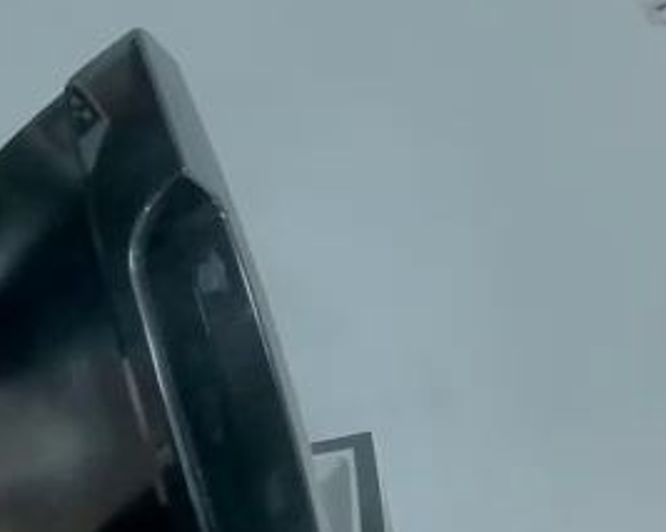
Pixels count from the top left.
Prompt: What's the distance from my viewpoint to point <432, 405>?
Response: 69.0 centimetres.

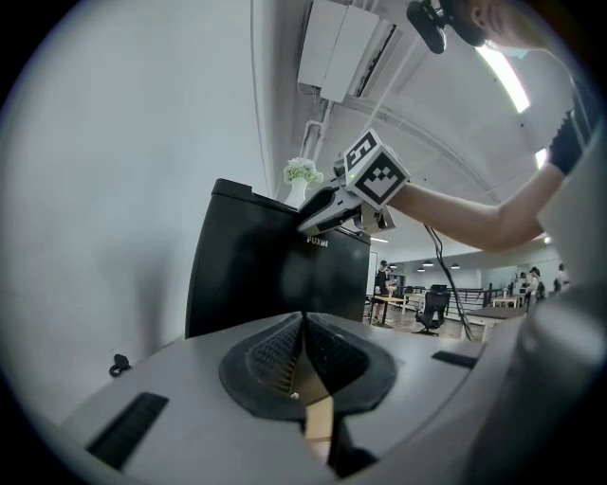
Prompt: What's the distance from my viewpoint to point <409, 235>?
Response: 507.2 centimetres.

